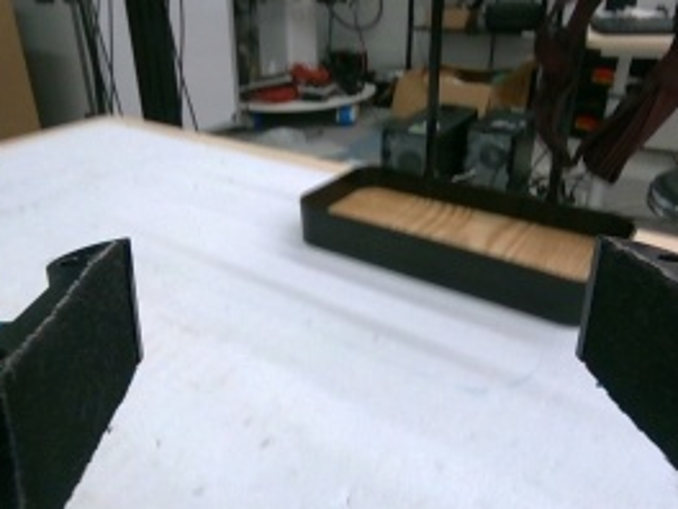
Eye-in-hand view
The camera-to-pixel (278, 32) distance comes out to 303.4 cm.
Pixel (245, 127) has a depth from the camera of 292.5 cm.
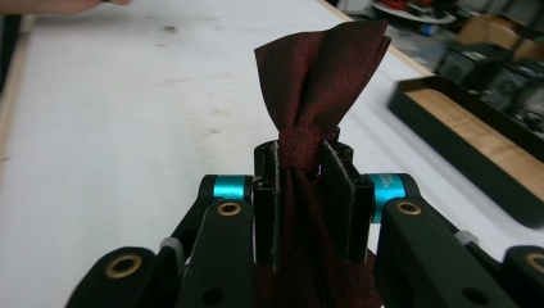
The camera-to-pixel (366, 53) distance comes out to 10.9 cm.
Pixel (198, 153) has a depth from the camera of 24.7 cm.
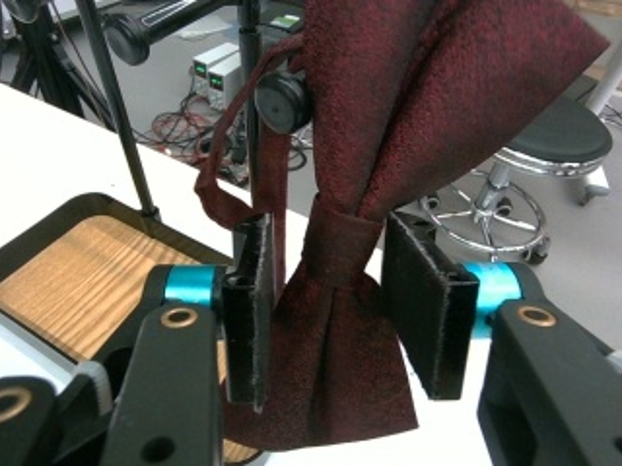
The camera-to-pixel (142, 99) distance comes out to 170.3 cm.
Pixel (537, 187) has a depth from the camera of 149.0 cm.
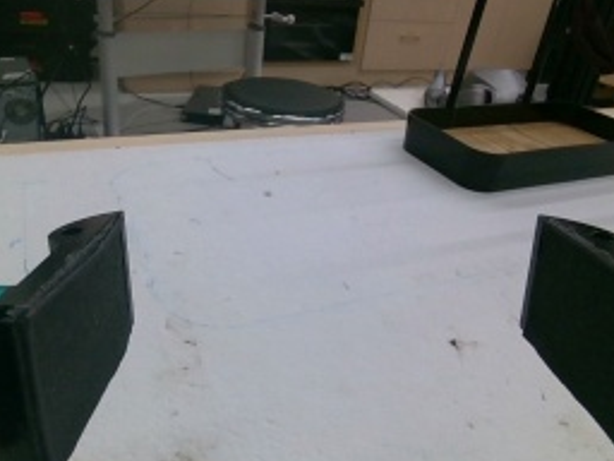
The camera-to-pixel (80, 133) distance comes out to 190.7 cm.
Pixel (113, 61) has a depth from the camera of 166.8 cm.
